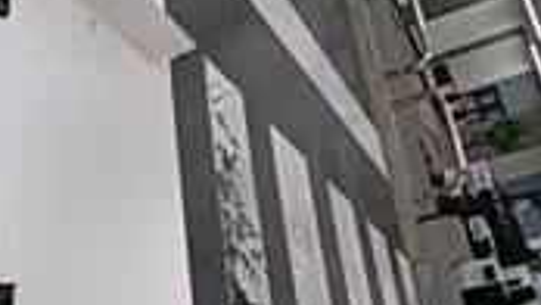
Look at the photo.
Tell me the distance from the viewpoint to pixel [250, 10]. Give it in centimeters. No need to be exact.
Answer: 392 cm
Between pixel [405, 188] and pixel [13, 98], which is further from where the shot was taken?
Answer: Pixel [405, 188]
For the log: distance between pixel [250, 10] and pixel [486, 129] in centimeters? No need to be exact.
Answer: 1105 cm
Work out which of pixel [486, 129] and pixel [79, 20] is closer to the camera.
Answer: Pixel [79, 20]
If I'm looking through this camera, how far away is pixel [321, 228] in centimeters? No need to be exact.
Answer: 397 cm
